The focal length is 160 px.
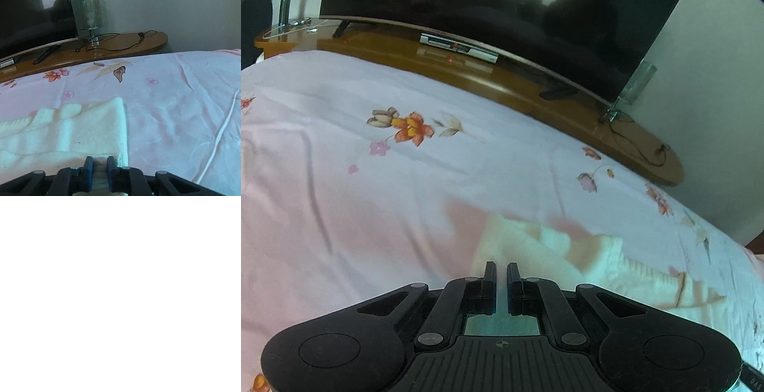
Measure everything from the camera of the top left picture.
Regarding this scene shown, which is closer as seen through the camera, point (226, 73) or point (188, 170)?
point (188, 170)

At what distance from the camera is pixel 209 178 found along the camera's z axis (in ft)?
0.449

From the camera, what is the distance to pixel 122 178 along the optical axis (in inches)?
3.69

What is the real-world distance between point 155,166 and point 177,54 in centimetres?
34.9

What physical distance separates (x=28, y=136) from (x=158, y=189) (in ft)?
0.615

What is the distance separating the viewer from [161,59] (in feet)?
1.299

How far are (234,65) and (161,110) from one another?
0.304m

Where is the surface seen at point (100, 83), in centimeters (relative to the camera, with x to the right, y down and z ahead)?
(-3.7, -2.7, 30.9)

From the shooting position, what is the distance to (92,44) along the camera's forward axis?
2.803 ft

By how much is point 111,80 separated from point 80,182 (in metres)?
0.246

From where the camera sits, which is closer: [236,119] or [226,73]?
[236,119]

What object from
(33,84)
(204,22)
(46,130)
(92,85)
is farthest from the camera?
(204,22)

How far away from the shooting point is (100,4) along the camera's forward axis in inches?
35.62

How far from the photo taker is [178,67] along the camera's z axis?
0.350 metres

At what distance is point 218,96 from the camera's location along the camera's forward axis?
0.838 feet

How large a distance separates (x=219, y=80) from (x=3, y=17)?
0.943 metres

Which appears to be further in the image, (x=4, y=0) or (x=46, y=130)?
(x=4, y=0)

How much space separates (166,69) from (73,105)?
21.0 cm

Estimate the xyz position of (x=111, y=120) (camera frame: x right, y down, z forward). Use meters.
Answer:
(-0.011, 0.028, 0.204)

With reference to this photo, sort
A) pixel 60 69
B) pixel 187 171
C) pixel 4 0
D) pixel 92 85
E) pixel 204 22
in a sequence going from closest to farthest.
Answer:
pixel 187 171, pixel 92 85, pixel 60 69, pixel 4 0, pixel 204 22

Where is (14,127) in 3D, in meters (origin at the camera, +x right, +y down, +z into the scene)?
(-0.164, 0.041, 0.219)

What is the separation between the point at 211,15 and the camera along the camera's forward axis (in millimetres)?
984

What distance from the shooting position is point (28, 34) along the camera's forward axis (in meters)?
0.718
